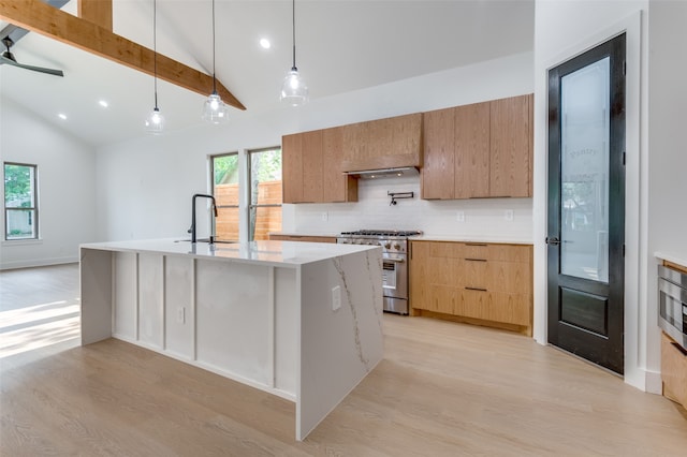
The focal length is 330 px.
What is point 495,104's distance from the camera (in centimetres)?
339

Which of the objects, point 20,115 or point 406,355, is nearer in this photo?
point 406,355

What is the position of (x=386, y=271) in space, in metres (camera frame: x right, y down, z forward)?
(0.50, 0.50, 3.81)

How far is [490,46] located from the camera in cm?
360

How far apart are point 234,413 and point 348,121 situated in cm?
395

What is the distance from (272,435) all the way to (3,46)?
709cm

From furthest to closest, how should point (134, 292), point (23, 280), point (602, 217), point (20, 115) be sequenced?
point (20, 115), point (23, 280), point (134, 292), point (602, 217)

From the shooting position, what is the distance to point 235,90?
5.36m

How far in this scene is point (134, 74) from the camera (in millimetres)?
5410

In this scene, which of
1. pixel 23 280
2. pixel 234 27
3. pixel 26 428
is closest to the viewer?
pixel 26 428

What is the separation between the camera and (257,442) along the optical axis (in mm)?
1649

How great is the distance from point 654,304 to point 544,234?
35.5 inches

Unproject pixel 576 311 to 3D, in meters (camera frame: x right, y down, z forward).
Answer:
(1.85, 0.66, 2.61)

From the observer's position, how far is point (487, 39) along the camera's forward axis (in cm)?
352

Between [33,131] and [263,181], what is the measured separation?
5747mm

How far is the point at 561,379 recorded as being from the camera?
2279mm

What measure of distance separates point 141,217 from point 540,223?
786 cm

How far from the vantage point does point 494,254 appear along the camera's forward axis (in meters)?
3.22

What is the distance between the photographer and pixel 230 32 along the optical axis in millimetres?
4227

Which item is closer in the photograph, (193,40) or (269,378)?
(269,378)

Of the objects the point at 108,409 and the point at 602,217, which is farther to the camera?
the point at 602,217

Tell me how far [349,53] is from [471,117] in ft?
5.66

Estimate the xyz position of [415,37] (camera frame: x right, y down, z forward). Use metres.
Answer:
(0.81, -2.14, 3.67)
